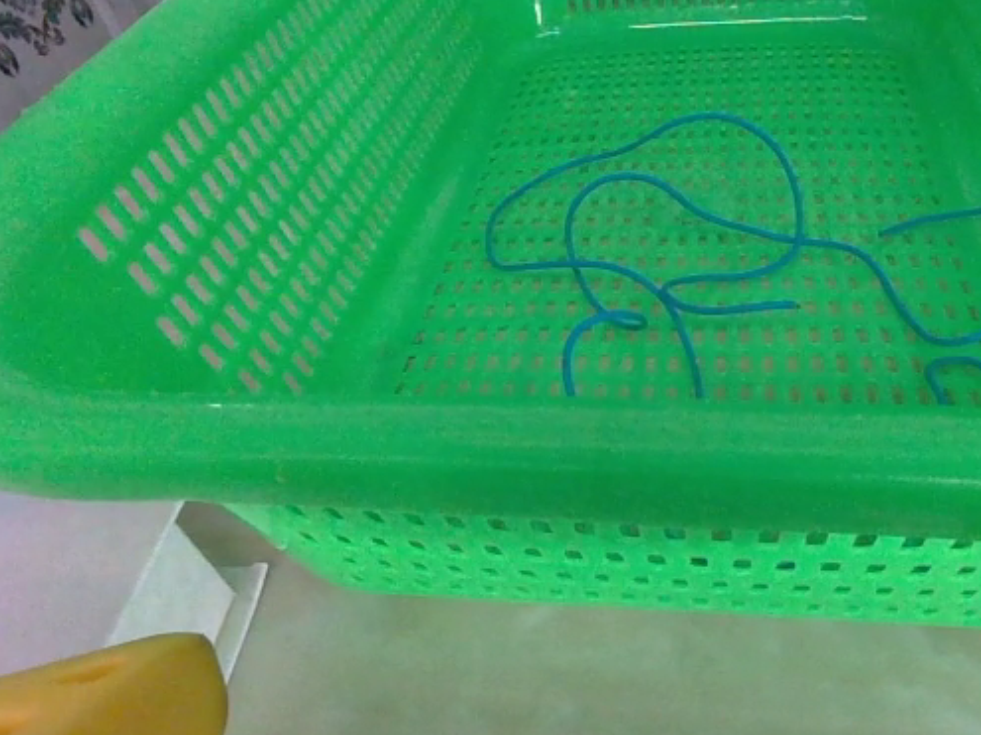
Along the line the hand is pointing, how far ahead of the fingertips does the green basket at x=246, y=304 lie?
~11.8 centimeters

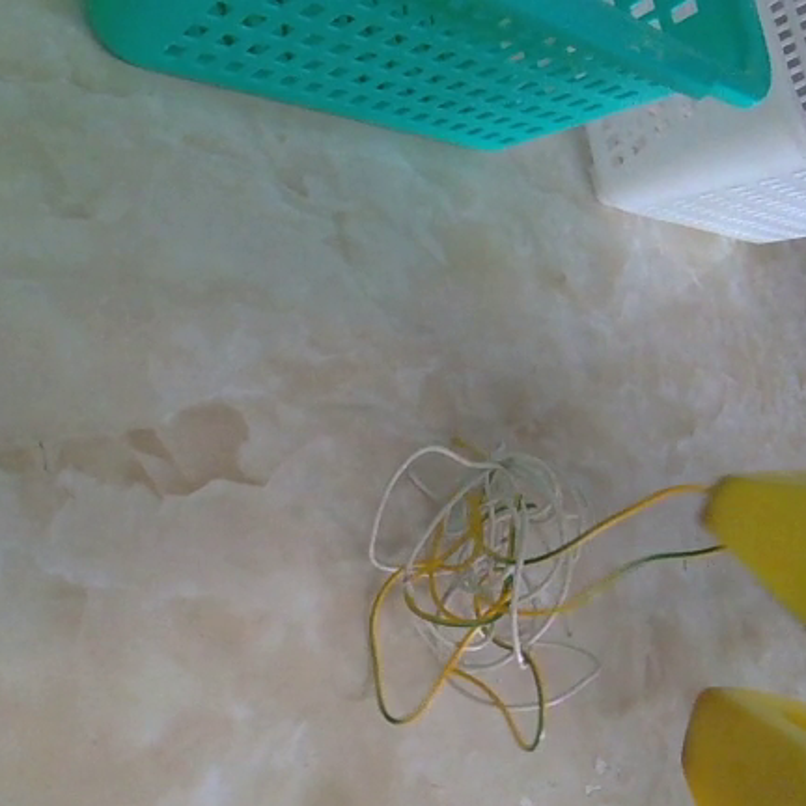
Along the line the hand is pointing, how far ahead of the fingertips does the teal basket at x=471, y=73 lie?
~20.5 centimeters

